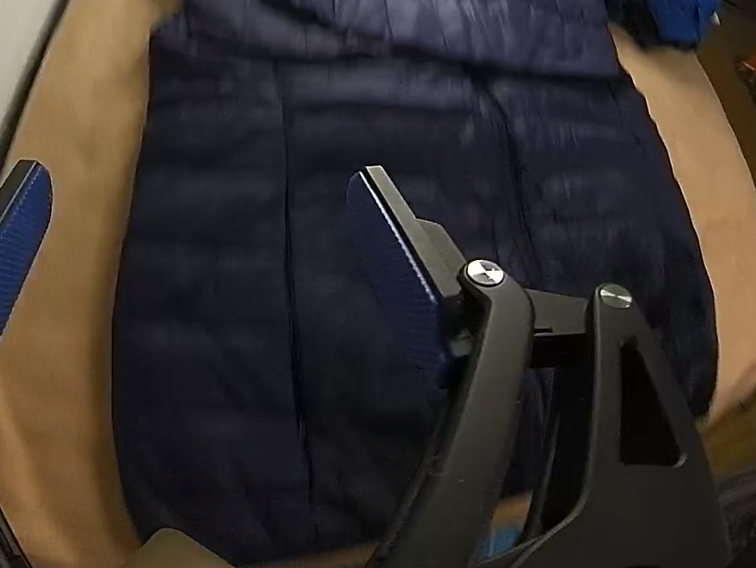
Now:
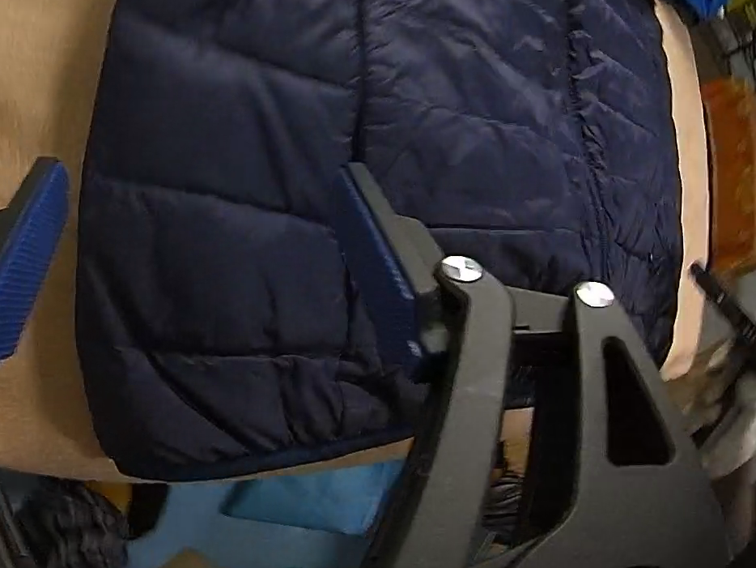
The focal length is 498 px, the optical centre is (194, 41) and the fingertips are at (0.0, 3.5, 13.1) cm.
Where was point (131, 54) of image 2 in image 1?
[126, 349]
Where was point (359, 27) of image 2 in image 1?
[288, 281]
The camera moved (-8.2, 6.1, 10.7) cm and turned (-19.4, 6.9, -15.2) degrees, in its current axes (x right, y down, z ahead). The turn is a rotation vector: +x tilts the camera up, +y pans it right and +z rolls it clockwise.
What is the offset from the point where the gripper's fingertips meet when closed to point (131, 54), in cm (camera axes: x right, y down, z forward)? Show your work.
Match in image 1: (126, 349)
Lens distortion: too large to triangulate
Estimated depth ≈ 17.3 cm
Right of the camera = (x - centre x) × depth / focal length = (131 - 194) × 17.3 / 498 = -2.2 cm
Down from the camera = (y - centre y) × depth / focal length = (54 - 41) × 17.3 / 498 = 0.5 cm
From the fingertips = (right, down, depth) - fingertips = (-2.2, 0.5, 17.3) - (0.0, 3.5, 13.1) = (-2.2, -3.0, 4.2) cm
Is that point where the fingertips would close? no
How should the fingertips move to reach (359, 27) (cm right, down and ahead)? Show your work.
Match in image 1: (288, 281)
Lens distortion: noticeable, but triangulation still works here
Corrected for the turn = (288, 281) rotated by (19.4, -6.9, 15.2) degrees = (183, 103)
Disparity in x = 183 - 359 = -176 px
Pixels from centre = 183 - 194 = -11 px
Depth = (focal length × move right - pixels from centre × move ahead) / disparity = (498 × (-8.2) - (-11) × 10.7) / (-176) = (-4083.6 - (-117.7)) / (-176) = -3965.9 / (-176) = 22.5 cm
Right of the camera ≈ 7.8 cm
Down from the camera ≈ -0.6 cm
From the fingertips = (right, down, depth) - fingertips = (7.8, -0.6, 22.5) - (0.0, 3.5, 13.1) = (7.8, -4.1, 9.4) cm
Is that point where the fingertips would close? no
